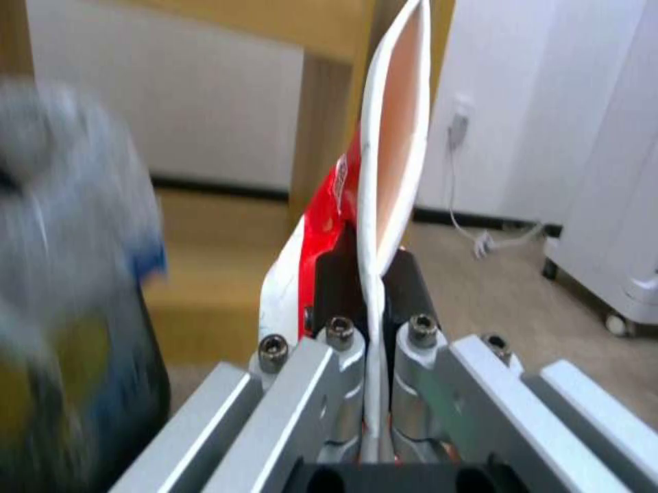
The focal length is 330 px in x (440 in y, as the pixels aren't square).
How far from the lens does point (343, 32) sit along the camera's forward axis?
1.456 feet

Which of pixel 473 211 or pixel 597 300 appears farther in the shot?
pixel 473 211

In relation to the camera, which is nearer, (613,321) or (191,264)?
(191,264)

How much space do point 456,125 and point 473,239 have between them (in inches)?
13.53

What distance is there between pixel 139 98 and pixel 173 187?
22.3 cm

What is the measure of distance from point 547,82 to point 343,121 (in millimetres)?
1191

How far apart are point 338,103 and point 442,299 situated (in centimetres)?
56.4

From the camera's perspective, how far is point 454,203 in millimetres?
1372

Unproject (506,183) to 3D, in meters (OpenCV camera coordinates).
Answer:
(0.742, -0.199, 1.392)

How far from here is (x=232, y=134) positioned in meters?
1.098

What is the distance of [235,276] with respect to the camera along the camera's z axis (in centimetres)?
61.3

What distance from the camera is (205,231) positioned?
2.369ft

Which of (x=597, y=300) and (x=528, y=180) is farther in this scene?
(x=528, y=180)

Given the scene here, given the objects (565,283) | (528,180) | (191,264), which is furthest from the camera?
(528,180)

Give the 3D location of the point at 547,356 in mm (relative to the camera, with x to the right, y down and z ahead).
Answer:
(528, 199, 805)

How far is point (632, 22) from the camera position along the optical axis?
1267mm

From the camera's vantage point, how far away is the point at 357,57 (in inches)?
18.05

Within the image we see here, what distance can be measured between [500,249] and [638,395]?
60.9 cm

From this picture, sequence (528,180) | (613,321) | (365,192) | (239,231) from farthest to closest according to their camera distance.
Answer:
(528,180) > (613,321) > (239,231) > (365,192)

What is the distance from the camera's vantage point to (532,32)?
3.958 feet

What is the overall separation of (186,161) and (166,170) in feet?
0.218

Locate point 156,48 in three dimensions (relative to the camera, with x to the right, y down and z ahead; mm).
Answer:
(-510, -439, 980)

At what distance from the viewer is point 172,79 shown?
1.012 m
